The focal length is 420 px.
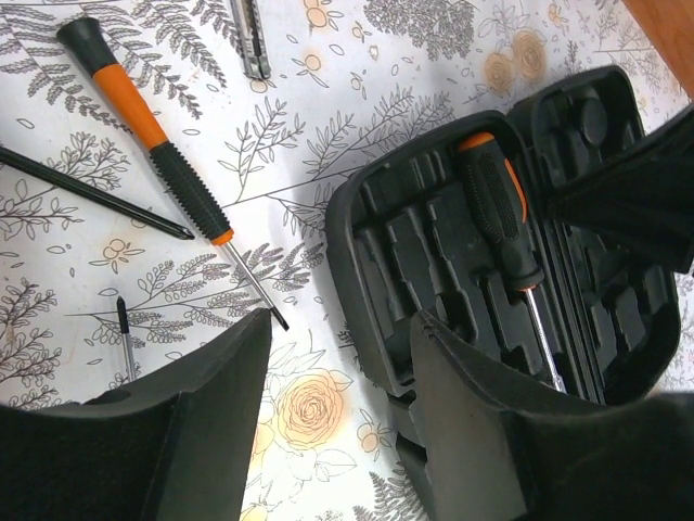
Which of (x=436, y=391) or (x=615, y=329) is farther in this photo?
(x=615, y=329)

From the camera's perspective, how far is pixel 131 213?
163 mm

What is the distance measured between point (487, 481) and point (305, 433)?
15.3cm

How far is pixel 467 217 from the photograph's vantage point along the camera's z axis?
0.804ft

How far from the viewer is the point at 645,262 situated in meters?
0.34

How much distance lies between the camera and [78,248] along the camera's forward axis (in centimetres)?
15.8

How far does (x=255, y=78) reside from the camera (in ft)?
0.64

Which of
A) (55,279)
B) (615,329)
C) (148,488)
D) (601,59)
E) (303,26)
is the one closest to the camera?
(148,488)

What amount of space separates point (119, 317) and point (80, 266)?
24mm

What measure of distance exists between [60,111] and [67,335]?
84 millimetres

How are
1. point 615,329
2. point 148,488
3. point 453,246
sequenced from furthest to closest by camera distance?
point 615,329
point 453,246
point 148,488

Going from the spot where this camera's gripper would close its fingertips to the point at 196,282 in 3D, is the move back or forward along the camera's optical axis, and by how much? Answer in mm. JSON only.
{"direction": "forward", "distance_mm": 32}

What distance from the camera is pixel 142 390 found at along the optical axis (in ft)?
0.26

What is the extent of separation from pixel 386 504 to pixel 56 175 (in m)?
0.23

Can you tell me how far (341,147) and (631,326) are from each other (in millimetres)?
279

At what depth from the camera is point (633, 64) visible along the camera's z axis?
0.39 metres

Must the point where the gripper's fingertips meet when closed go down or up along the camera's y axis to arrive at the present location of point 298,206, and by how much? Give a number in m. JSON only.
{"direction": "up", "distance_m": 0.048}

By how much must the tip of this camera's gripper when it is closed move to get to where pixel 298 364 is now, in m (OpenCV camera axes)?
(-0.021, 0.029, 0.058)

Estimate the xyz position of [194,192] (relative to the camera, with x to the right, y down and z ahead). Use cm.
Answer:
(-6.3, -3.0, 17.0)

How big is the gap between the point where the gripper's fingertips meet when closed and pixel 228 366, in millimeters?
57

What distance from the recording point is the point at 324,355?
0.705 ft

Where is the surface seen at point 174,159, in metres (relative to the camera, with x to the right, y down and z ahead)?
(-0.070, -0.043, 0.166)

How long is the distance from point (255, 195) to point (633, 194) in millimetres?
189

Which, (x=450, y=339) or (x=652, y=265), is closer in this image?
(x=450, y=339)

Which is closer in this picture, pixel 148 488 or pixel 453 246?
pixel 148 488

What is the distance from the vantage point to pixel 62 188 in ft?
0.49

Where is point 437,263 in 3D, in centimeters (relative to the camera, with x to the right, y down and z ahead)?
(4.7, -0.2, 22.7)
